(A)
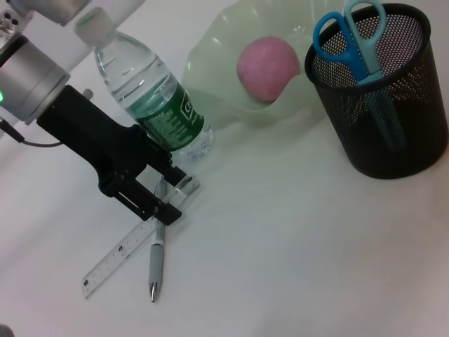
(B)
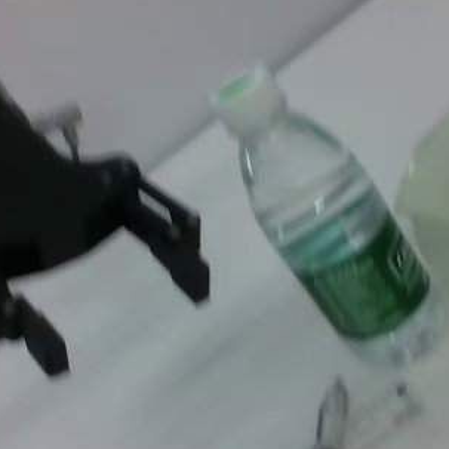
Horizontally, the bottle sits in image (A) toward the left.
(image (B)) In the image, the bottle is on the right.
